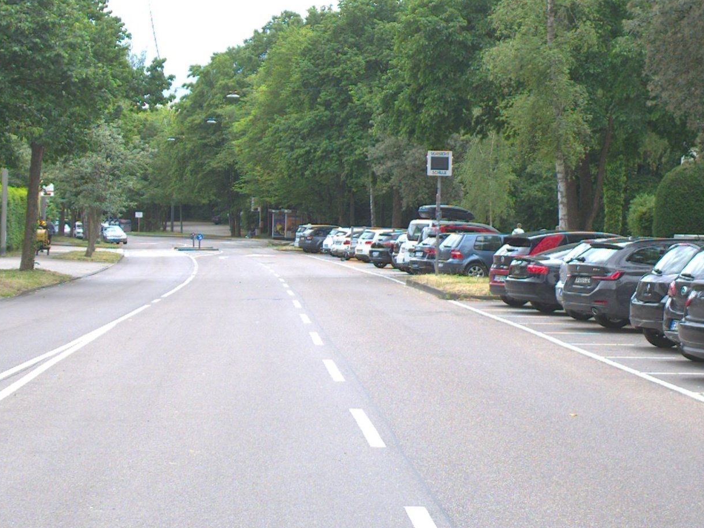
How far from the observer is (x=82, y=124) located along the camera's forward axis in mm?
51336

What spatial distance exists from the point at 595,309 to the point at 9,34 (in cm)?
1807

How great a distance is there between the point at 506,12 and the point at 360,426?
41737mm

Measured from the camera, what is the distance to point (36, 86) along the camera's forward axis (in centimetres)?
4582

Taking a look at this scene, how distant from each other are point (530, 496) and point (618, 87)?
4530 centimetres

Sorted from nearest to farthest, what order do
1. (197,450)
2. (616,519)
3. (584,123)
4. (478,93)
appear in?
(616,519) < (197,450) < (584,123) < (478,93)

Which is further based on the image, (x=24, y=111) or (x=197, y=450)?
(x=24, y=111)

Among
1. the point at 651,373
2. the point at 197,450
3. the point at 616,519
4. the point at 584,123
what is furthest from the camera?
the point at 584,123

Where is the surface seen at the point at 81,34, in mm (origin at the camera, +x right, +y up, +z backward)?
(-6232, 5249, -45324)

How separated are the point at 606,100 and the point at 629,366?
110 ft

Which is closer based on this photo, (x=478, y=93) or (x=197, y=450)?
(x=197, y=450)

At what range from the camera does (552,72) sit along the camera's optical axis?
156ft

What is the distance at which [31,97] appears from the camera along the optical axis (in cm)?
4592

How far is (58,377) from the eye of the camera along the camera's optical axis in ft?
65.3

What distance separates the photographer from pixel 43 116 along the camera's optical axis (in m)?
47.2

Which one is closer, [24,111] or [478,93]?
[24,111]

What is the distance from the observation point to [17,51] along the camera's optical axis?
4386 centimetres

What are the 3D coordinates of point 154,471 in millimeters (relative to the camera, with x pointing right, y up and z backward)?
(-1265, -1322, -12608)

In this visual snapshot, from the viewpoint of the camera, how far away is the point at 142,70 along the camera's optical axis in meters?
52.3

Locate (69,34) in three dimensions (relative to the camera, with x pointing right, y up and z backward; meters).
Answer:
(-6.34, 5.11, -44.04)

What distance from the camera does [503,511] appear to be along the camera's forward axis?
1101 cm

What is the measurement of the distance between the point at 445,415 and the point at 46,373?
570cm

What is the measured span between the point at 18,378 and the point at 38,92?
88.4 ft
